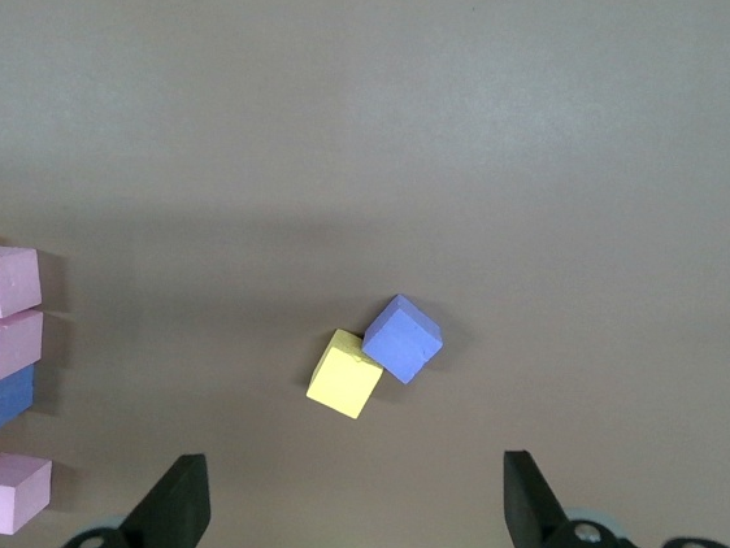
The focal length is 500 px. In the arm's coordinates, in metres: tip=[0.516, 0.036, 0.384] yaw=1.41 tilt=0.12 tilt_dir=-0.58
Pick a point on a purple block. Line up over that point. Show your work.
Purple block: at (403, 339)
Where the gripper would land: (393, 253)
Error right in the picture ≈ 0.010 m
Error up in the picture ≈ -0.076 m
Picture right, in the arm's axes = (cos(yaw), sin(yaw)) = (cos(1.41), sin(1.41)) = (0.160, 0.987)
Picture up, in the arm's axes = (-sin(yaw), cos(yaw)) = (-0.987, 0.160)
Move = error right · picture right + error up · picture up = 0.010 · (0.160, 0.987) + (-0.076) · (-0.987, 0.160) = (0.077, -0.002) m
Target = tip + move = (0.516, 0.036) + (0.077, -0.002) = (0.593, 0.034) m
Length of the move = √(0.077² + (-0.002)²) = 0.077 m
Already lined up (within 0.02 m)? 0.077 ≥ 0.02, so no
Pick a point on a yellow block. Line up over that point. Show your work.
Yellow block: at (344, 378)
Where the gripper would land: (393, 253)
Error right in the picture ≈ -0.050 m
Error up in the picture ≈ -0.119 m
Picture right, in the arm's axes = (cos(yaw), sin(yaw)) = (cos(1.41), sin(1.41)) = (0.160, 0.987)
Picture up, in the arm's axes = (-sin(yaw), cos(yaw)) = (-0.987, 0.160)
Move = error right · picture right + error up · picture up = -0.050 · (0.160, 0.987) + (-0.119) · (-0.987, 0.160) = (0.109, -0.068) m
Target = tip + move = (0.516, 0.036) + (0.109, -0.068) = (0.625, -0.032) m
Length of the move = √(0.109² + (-0.068)²) = 0.128 m
Already lined up (within 0.02 m)? 0.128 ≥ 0.02, so no
